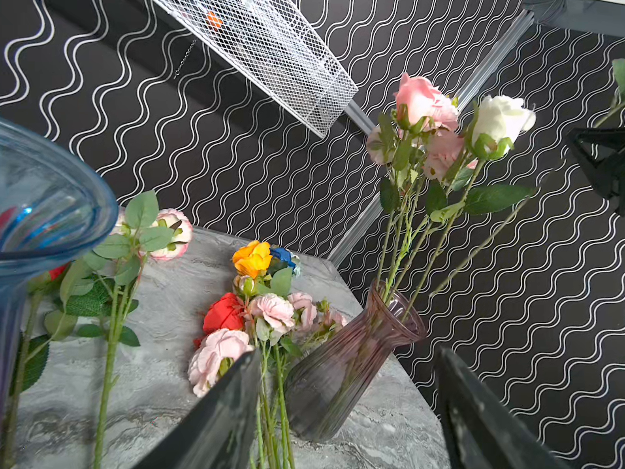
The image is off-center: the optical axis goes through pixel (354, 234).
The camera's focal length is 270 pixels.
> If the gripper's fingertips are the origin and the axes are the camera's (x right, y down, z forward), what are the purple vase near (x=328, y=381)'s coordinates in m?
(-0.028, 0.149, 0.263)
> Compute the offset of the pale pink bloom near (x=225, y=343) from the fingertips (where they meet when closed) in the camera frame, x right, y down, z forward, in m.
(-0.154, 0.090, 0.237)
